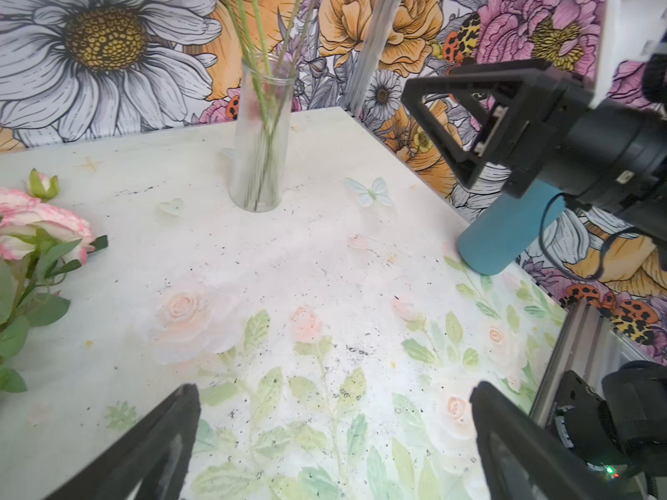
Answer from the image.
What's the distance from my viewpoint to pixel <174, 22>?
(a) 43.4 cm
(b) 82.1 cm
a
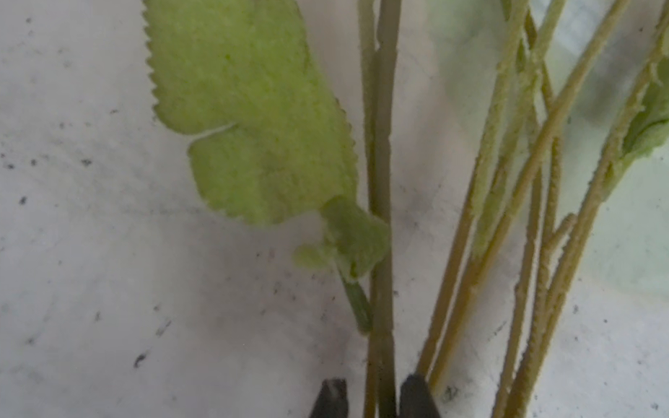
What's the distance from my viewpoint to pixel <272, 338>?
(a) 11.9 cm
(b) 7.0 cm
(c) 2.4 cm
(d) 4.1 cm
a
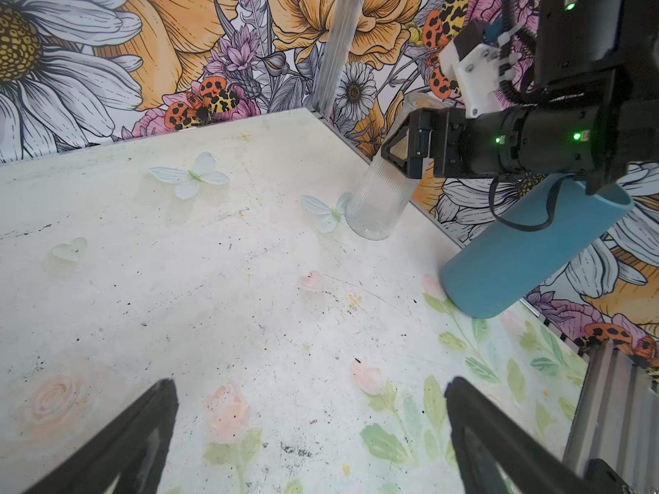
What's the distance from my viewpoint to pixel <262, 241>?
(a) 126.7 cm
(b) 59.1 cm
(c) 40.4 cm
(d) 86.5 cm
c
